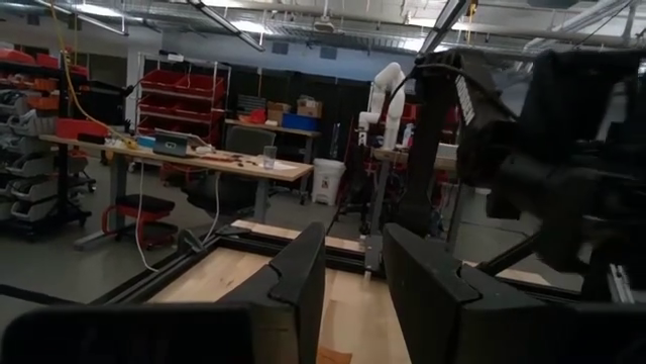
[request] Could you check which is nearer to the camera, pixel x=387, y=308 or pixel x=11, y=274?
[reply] Pixel x=387, y=308
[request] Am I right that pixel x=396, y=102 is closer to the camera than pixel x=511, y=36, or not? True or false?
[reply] True
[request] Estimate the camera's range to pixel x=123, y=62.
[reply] 4.96 metres
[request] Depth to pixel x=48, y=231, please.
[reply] 2.61 metres
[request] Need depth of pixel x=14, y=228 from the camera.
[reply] 2.47 metres
